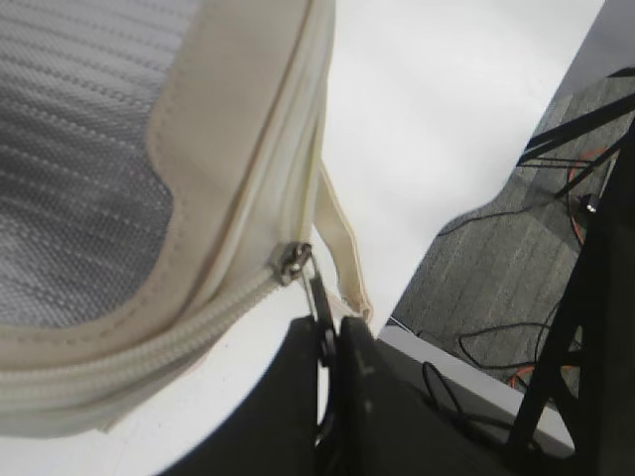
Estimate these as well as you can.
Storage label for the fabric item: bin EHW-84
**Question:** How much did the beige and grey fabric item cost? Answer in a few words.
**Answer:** Can't tell from the photo.

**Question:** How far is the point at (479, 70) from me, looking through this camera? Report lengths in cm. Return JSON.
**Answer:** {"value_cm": 36.5}

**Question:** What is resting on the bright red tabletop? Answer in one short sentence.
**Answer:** The tabletop is white, not red, and a beige and grey fabric item is on it.

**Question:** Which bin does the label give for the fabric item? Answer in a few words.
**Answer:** Bin EHW-84

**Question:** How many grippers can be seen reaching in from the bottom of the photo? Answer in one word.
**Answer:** One

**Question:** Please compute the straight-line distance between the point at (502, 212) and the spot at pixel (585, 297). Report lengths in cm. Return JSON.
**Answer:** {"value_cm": 129.3}

